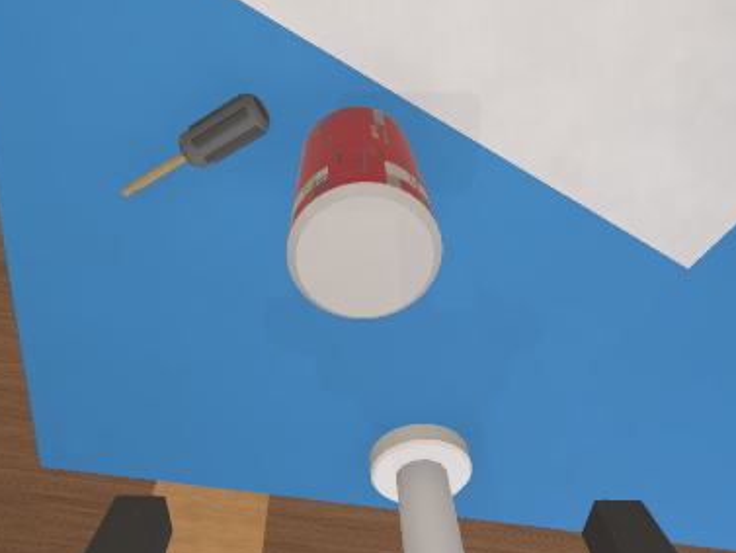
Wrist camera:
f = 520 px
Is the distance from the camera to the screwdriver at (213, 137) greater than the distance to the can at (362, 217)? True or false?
true
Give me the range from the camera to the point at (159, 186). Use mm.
324 millimeters
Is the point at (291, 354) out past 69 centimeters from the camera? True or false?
false
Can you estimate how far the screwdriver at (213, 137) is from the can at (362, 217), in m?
0.126 meters
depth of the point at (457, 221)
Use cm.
34.8 centimeters
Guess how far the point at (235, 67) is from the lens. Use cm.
29.0 centimeters
